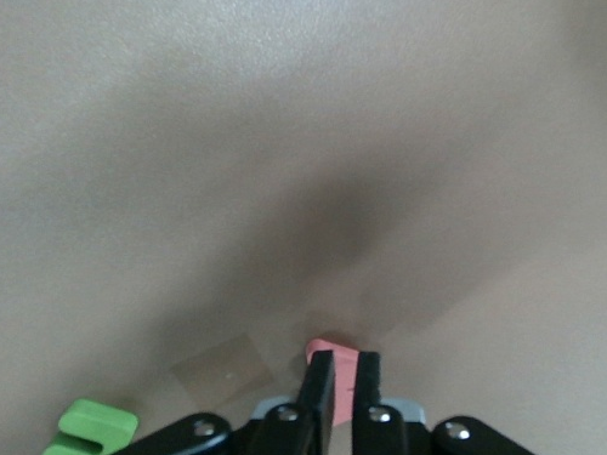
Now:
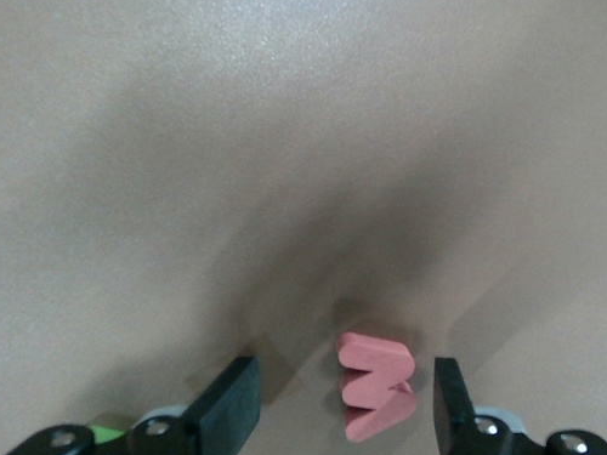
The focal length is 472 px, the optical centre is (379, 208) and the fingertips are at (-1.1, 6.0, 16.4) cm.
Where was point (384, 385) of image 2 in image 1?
[344, 386]
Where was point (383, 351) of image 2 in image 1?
[345, 358]
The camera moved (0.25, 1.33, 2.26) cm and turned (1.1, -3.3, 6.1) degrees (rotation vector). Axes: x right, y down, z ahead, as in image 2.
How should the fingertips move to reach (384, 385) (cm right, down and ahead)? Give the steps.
Same point in image 1: (344, 386)
Lens distortion: small, but the parallax is too slight for a reliable depth
Depth by eye ≈ 14.9 cm
Right of the camera = (x - centre x) · depth / focal length = (384 - 379) · 14.9 / 472 = 0.2 cm
Down from the camera = (y - centre y) · depth / focal length = (385 - 208) · 14.9 / 472 = 5.6 cm
From the fingertips = (right, down, depth) - fingertips = (0.2, 5.6, 14.9) - (-1.1, 6.0, 16.4) = (1.3, -0.4, -1.5) cm
Would the fingertips close on that exact spot? yes
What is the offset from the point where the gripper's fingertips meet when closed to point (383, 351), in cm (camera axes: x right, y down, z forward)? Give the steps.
Same point in image 1: (345, 358)
Lens distortion: small
Corrected for the turn = (345, 358) rotated by (-1.1, 3.3, -6.1) degrees = (389, 369)
Shift in y = 369 - 351 = 18 px
Pixels from centre = 369 - 208 = 161 px
Depth = (focal length · move down - pixels from centre · move ahead) / shift = (472 · 1.33 - 161 · 2.26) / 18 = (627.76 - 363.86) / 18 = 263.9 / 18 = 14.7 cm
Right of the camera = (x - centre x) · depth / focal length = (383 - 379) · 14.7 / 472 = 0.1 cm
Down from the camera = (y - centre y) · depth / focal length = (351 - 208) · 14.7 / 472 = 4.5 cm
From the fingertips = (right, down, depth) - fingertips = (0.1, 4.5, 14.7) - (-1.1, 6.0, 16.4) = (1.2, -1.5, -1.7) cm
Would the fingertips close on that exact spot? maybe
